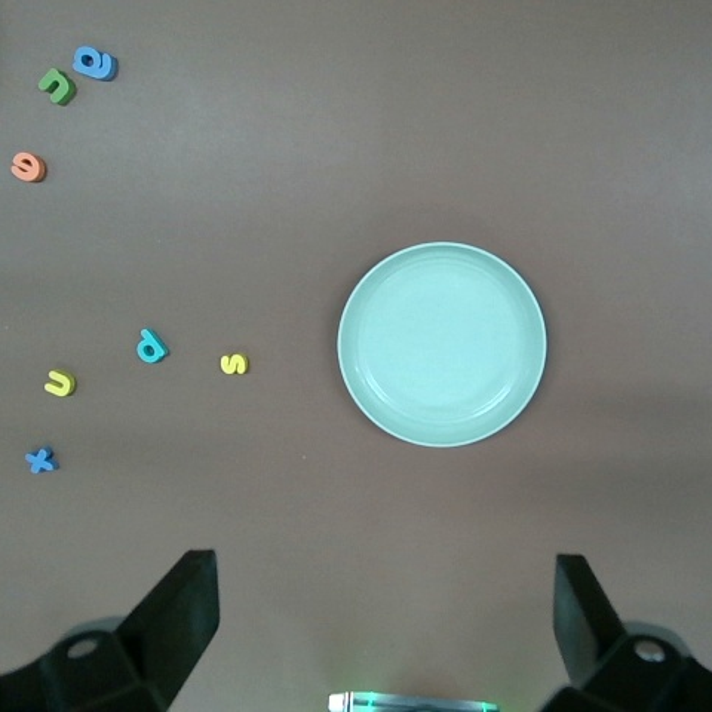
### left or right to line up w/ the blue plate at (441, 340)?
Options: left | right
right

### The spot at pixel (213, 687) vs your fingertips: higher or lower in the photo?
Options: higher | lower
lower

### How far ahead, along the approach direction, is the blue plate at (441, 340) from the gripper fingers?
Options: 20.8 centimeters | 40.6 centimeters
40.6 centimeters

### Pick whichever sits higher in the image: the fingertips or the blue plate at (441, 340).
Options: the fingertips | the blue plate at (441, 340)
the blue plate at (441, 340)

